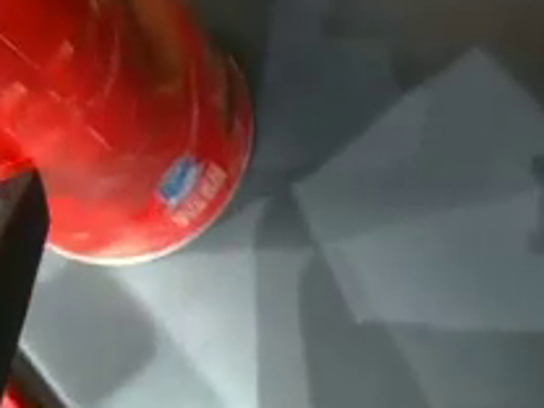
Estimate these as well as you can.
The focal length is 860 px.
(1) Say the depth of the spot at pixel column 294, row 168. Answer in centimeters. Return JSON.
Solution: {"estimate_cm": 23.2}
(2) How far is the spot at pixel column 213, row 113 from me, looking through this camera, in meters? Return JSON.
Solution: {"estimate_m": 0.187}
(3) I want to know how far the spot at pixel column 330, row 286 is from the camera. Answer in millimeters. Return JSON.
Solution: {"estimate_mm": 223}
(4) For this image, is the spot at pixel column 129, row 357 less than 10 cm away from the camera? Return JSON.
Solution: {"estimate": false}
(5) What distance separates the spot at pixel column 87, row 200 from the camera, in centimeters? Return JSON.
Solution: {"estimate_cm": 15.0}
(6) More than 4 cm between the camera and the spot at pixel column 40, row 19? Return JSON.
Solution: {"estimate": true}
